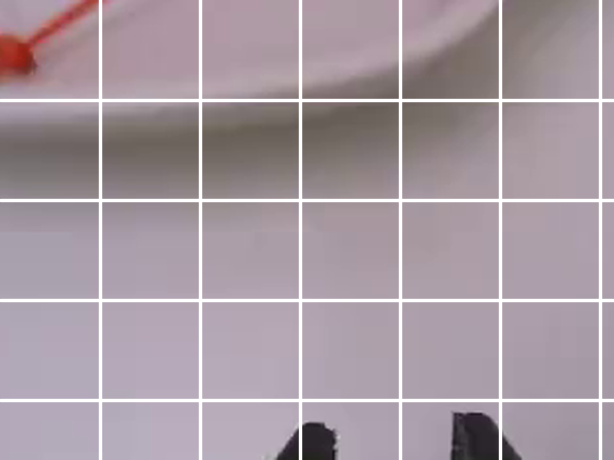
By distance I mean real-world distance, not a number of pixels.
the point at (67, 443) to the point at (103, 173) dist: 6.5 cm
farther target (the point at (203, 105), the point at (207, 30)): the point at (207, 30)
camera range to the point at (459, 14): 15.6 cm
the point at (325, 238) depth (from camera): 18.5 cm
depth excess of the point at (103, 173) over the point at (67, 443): 2.6 cm
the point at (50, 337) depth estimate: 18.3 cm
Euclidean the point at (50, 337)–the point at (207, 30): 8.9 cm
